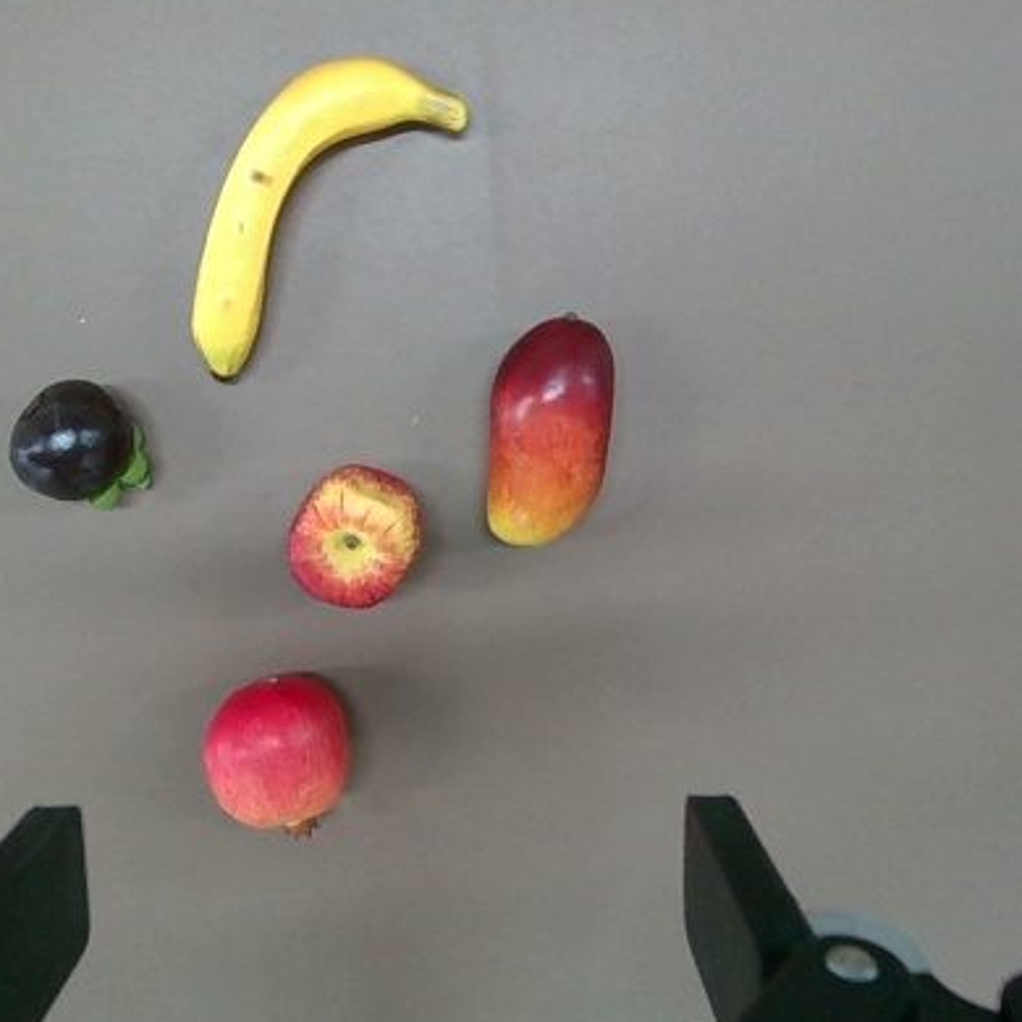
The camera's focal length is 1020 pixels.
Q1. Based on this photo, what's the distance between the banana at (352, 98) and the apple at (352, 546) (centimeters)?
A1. ~22.3cm.

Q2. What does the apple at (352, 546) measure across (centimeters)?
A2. ~6.2cm.

